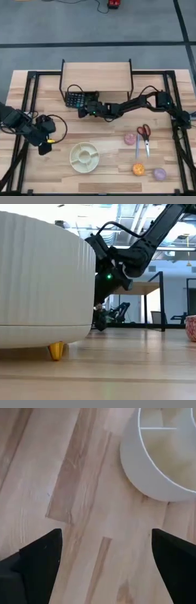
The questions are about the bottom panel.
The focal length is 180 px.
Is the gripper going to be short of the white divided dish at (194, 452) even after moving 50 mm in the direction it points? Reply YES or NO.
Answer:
YES
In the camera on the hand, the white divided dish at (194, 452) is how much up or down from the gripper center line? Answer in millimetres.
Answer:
47 mm up
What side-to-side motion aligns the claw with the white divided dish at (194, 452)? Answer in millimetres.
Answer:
100 mm right
